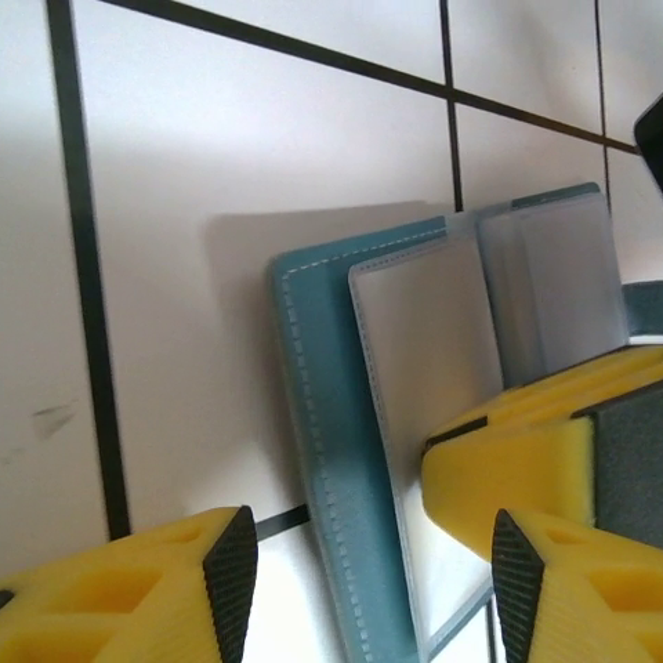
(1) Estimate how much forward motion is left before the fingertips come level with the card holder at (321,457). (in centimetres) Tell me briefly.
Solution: 1.6 centimeters more.
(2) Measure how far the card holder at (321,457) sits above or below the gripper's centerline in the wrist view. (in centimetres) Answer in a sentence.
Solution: I'd say 0.4 centimeters up.
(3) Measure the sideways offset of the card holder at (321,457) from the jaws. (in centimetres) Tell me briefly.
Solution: Maybe 1.0 centimeters left.
